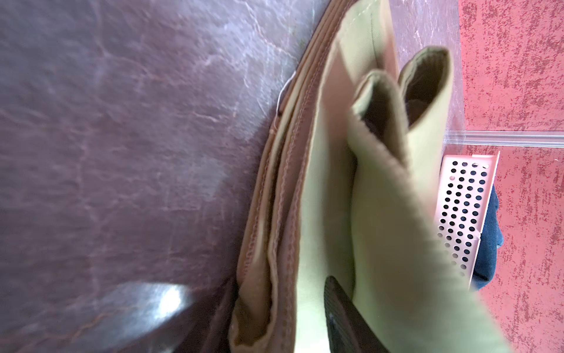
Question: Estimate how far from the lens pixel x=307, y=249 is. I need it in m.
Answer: About 0.098 meters from the camera.

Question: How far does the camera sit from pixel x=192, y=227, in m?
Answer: 0.080 meters.

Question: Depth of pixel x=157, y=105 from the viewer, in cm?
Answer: Maybe 6.6 centimeters.

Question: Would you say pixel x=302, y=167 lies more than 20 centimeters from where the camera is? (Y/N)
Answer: N.

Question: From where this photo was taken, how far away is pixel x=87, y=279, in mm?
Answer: Around 61 millimeters.

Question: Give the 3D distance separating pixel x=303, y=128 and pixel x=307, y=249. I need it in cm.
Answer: My estimate is 5.6 centimeters.

